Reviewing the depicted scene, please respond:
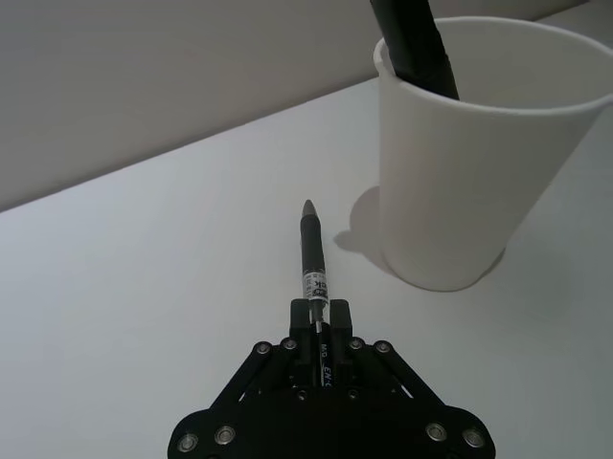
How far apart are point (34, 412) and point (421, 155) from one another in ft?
0.652

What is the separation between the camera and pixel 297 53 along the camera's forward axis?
323mm

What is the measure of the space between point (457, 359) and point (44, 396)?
0.630 feet

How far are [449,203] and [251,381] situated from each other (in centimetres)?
10.4

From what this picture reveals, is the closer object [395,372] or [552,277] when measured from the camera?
[395,372]

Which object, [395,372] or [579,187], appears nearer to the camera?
[395,372]

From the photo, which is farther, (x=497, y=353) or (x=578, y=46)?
(x=497, y=353)

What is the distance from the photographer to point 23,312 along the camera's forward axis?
0.204m

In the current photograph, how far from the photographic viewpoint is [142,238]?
0.784ft

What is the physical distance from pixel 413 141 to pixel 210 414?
0.117 metres

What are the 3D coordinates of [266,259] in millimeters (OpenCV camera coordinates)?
(-23, 16, 223)

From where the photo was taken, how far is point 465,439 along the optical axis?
105mm

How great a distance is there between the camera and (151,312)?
201 millimetres

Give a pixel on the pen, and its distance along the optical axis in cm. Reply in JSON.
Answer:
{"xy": [313, 258], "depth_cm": 19.0}

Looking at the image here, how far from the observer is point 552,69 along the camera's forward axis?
0.524 feet

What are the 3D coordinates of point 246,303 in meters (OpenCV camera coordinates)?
(-0.032, 0.039, 0.203)

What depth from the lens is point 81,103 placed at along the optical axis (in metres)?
0.253

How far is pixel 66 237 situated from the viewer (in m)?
0.242
